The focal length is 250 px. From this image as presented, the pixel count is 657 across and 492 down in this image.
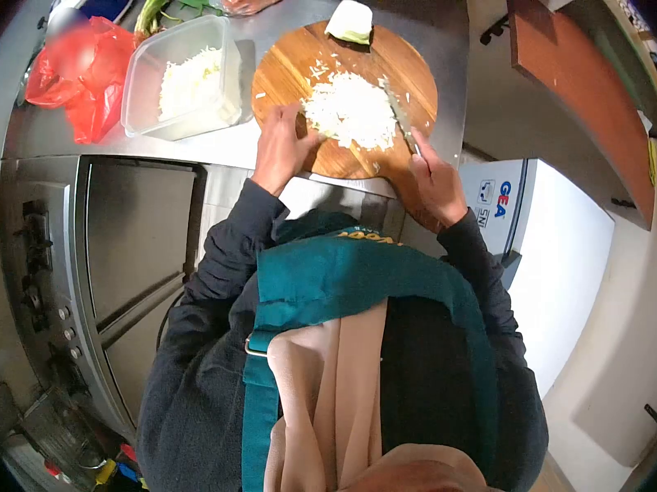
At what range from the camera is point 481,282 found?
11.95 inches

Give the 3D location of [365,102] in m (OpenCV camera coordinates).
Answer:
(0.060, -0.233, 0.360)

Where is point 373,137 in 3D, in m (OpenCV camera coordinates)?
(0.072, -0.173, 0.372)

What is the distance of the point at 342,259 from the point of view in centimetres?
23.8

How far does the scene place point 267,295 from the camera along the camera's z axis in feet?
0.708

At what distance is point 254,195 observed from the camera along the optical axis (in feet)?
1.005

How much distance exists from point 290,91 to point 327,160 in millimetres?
136

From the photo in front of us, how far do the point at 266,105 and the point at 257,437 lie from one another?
427 mm

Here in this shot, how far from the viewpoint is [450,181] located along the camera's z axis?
297mm

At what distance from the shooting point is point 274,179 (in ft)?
0.977

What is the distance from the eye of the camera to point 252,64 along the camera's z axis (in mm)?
362

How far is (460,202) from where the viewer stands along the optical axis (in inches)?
11.93

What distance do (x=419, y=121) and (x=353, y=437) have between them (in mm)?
435

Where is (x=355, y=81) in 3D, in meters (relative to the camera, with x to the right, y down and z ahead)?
(0.045, -0.271, 0.350)

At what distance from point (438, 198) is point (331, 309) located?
0.211 m

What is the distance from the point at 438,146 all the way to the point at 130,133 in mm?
529

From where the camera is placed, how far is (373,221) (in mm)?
1237
